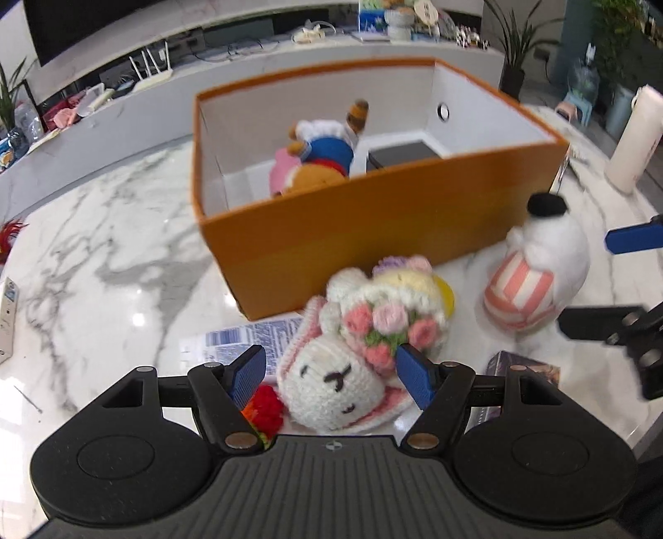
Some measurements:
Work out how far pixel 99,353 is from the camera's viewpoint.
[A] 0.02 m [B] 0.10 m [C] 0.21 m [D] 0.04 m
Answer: C
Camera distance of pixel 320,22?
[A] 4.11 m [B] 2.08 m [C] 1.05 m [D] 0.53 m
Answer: C
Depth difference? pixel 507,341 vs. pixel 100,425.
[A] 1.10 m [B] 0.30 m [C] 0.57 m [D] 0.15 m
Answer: D
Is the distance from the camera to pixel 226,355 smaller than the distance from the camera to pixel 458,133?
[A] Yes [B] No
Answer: A
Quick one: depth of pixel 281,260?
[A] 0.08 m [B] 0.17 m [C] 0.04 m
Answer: B
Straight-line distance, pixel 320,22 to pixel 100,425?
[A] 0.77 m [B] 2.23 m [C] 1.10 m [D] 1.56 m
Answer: D
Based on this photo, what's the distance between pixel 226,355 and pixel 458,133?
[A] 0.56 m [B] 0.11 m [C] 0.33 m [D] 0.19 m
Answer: C
